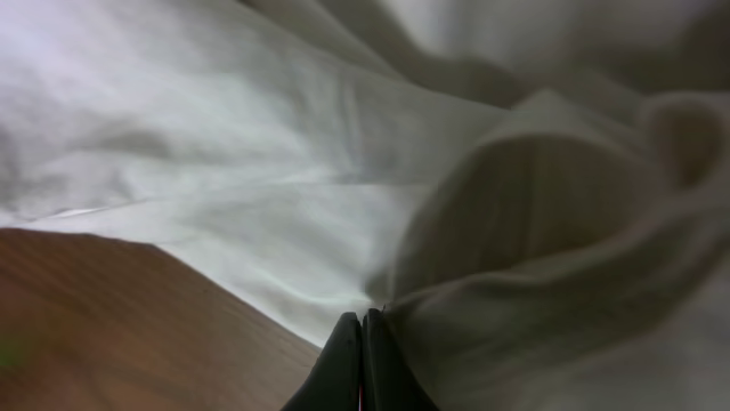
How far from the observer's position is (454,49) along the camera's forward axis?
0.282ft

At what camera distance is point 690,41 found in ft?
0.240

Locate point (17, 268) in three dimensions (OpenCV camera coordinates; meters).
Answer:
(-0.162, 0.031, 0.173)

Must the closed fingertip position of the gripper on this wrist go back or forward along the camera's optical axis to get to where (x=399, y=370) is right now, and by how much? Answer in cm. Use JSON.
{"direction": "back", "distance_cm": 3.1}

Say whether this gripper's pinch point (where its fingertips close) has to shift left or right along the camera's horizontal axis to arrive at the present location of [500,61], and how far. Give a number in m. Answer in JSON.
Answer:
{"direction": "right", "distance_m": 0.032}

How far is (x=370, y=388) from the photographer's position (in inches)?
2.44

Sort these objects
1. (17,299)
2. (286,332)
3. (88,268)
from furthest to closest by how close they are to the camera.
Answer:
(17,299) → (88,268) → (286,332)

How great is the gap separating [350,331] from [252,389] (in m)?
0.098

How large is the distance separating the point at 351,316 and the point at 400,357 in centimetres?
2.2

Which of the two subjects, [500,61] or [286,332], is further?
[286,332]

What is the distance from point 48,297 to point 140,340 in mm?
53

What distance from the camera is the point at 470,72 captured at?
87 mm

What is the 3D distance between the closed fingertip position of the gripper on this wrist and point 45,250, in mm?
156

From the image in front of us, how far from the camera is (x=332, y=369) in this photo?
0.064 meters

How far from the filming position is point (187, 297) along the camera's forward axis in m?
0.145

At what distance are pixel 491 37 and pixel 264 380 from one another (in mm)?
145

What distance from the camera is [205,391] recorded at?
0.162 m

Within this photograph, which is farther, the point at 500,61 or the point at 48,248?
the point at 48,248

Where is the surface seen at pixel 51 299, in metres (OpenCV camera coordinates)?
(-0.147, 0.045, 0.173)

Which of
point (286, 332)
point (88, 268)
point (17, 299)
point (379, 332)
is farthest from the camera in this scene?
point (17, 299)

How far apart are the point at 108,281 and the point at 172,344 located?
0.038 meters

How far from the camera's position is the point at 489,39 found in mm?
84

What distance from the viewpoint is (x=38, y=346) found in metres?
0.191

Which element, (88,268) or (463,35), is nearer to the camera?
(463,35)

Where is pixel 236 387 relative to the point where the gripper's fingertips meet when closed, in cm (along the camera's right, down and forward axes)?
(-5.3, 4.3, 6.0)

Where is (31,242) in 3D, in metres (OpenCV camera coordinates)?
(-0.146, 0.017, 0.162)

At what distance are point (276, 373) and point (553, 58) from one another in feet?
0.460
